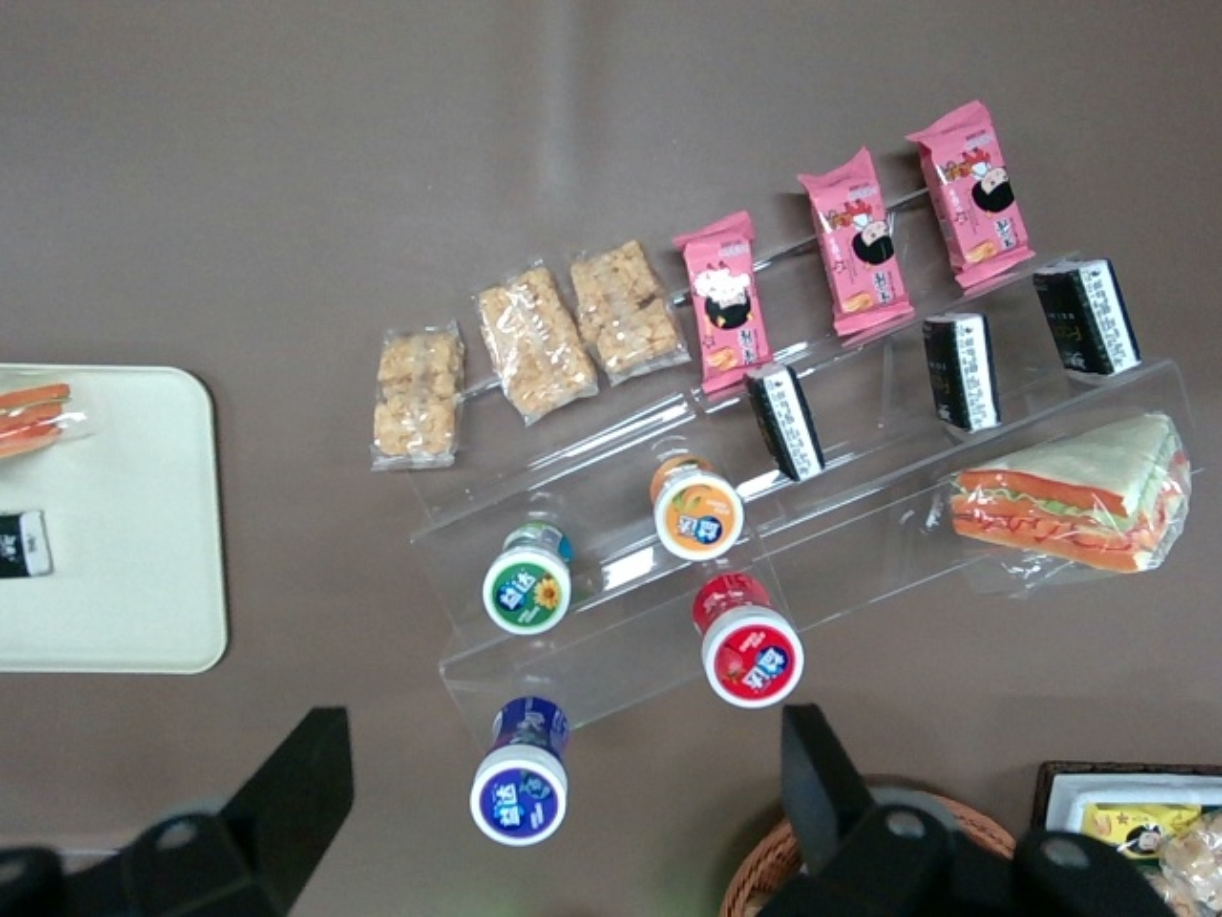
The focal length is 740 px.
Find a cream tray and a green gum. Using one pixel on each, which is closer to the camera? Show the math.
Cream tray: pixel (113, 574), depth ~ 63.0 cm
Green gum: pixel (527, 581), depth ~ 46.2 cm
Depths: 46.2 < 63.0
Answer: green gum
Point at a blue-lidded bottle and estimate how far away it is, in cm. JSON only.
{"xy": [520, 788], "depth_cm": 41.4}
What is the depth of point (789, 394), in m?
0.471
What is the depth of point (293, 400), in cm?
61.1
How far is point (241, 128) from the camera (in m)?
0.577
